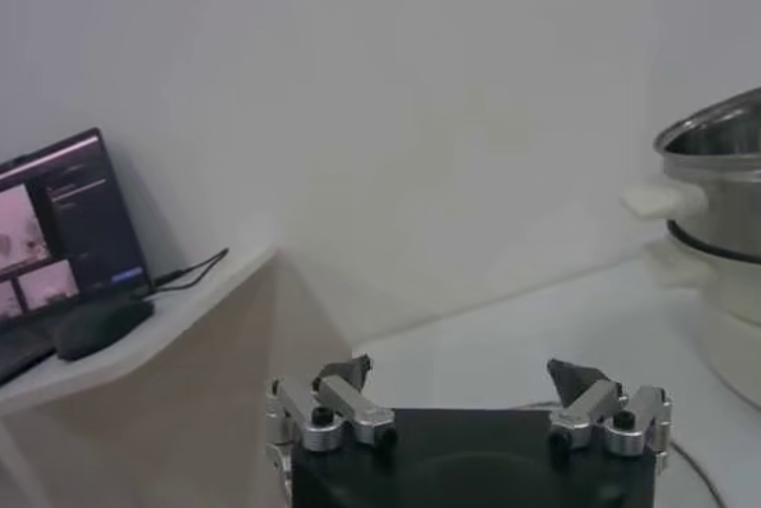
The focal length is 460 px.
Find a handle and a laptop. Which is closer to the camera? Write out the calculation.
Handle: pixel (678, 270), depth ≈ 35.9 cm
Laptop: pixel (68, 249), depth ≈ 69.6 cm
Compare the depths: 35.9 < 69.6
Closer to the camera: handle
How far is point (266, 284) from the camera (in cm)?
74.7
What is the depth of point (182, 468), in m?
0.87
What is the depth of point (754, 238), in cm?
29.8
